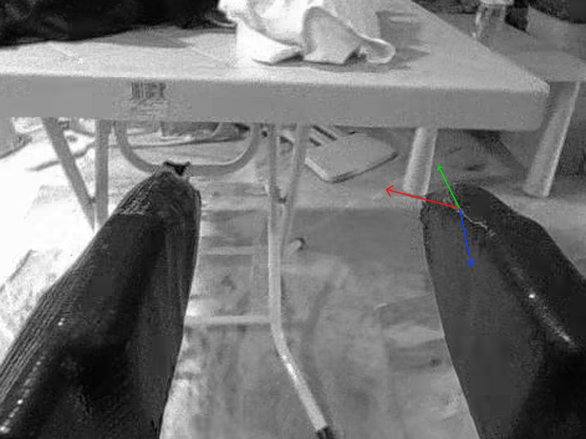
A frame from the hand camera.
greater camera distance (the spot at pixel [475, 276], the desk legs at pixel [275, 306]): the desk legs at pixel [275, 306]
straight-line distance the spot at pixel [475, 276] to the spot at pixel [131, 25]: 564 millimeters
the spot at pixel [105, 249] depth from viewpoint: 67 millimeters
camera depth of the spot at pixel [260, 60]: 480 millimeters
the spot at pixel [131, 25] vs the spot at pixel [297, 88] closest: the spot at pixel [297, 88]
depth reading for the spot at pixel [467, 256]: 81 millimeters
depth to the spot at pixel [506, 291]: 69 millimeters
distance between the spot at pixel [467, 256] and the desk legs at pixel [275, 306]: 939 millimeters
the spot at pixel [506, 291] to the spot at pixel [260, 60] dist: 446 millimeters
